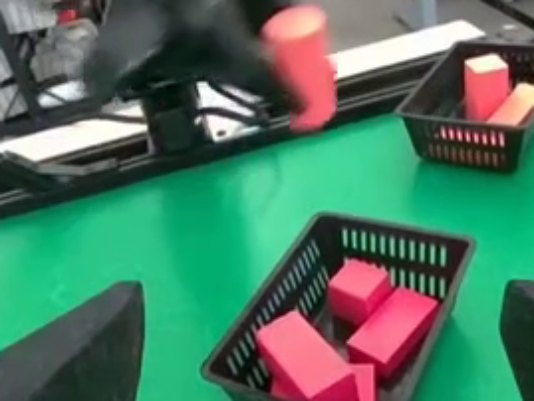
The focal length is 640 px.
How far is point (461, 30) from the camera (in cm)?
79.4
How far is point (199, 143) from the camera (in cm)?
64.3
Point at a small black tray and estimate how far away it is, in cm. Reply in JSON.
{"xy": [453, 141], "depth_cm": 53.3}
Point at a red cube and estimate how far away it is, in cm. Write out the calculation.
Position in the image: (304, 362)
Edge pixels: (290, 384), (330, 348)
Size in pixels = √((330 − 290)² + (384 − 348)²) = 54 px
True size ≈ 2.9 cm
Distance = focal length × true size ÷ size in pixels = 640 × 2.9 ÷ 54 = 34.4 cm
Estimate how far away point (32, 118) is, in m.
2.753
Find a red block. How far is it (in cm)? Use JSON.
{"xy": [384, 342], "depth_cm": 38.8}
